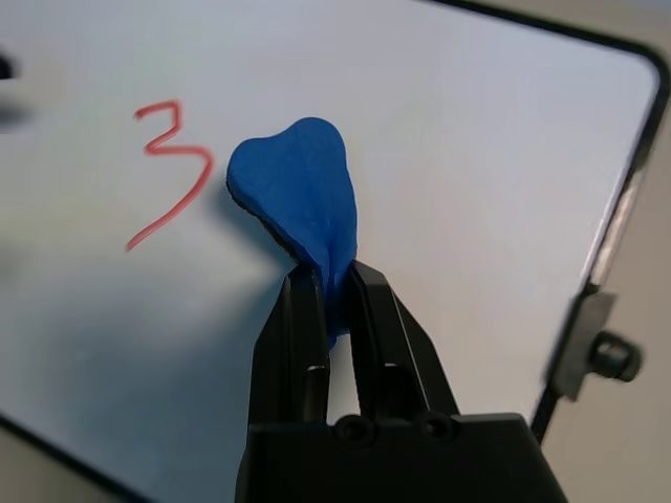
**Question:** Can you estimate how far the spot at [528, 456] is from the spot at [99, 99] in inches? A rough figure will do.
**Answer:** That's roughly 9 in.

**Question:** Depth reading at the eraser seen at [299, 194] in inches? A rough figure will do.
**Answer:** The camera is 6 in from the eraser seen at [299, 194].

**Question:** Is the spot at [528, 456] or the spot at [286, 180] the nearer one?
**Answer:** the spot at [528, 456]

